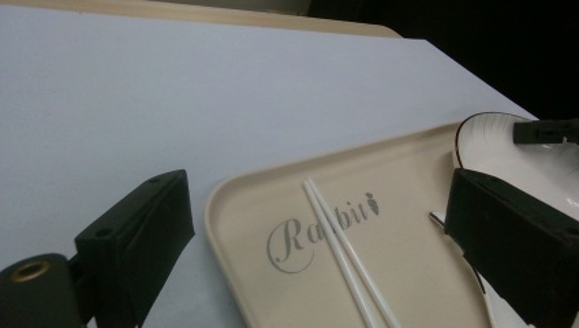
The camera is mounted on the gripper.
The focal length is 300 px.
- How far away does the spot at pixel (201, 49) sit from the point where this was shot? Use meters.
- Around 0.300 meters.
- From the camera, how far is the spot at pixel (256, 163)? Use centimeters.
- The depth is 21.7 centimeters.
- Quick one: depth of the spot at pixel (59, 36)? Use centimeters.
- 24.5 centimeters or so.
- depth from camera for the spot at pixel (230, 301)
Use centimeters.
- I'd say 14.3 centimeters.
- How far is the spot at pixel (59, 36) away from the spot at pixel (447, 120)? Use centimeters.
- Straight line: 41.5 centimeters.
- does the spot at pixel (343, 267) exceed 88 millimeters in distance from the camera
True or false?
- true
